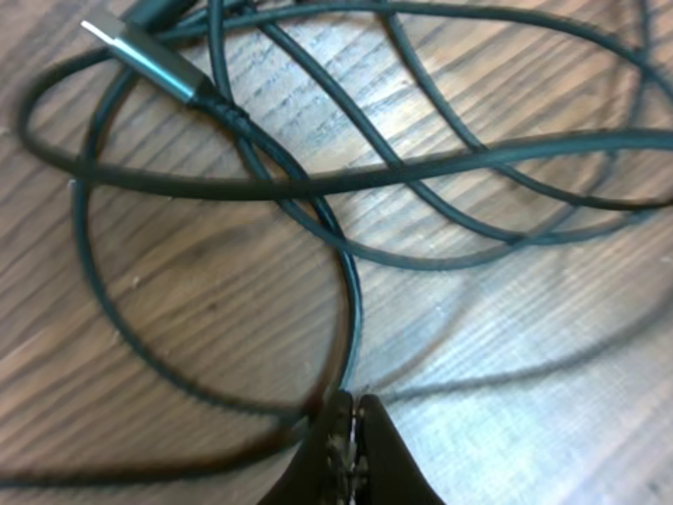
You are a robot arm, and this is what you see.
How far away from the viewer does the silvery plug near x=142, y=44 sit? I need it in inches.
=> 5.2 in.
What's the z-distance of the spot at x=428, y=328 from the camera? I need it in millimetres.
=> It's about 165 mm away.
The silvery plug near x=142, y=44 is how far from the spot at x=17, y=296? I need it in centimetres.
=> Close to 8.9 cm.
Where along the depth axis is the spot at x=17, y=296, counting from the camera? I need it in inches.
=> Maybe 5.9 in.
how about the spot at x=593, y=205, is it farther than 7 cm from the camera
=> yes
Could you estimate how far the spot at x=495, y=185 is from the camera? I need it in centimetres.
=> I'd say 15.9 cm.
